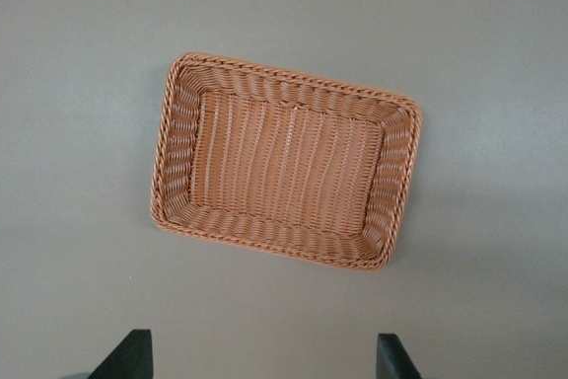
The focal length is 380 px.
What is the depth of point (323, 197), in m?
0.58
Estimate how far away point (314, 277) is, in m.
0.60
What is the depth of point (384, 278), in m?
0.60
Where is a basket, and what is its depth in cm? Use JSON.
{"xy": [282, 161], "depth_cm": 57.3}
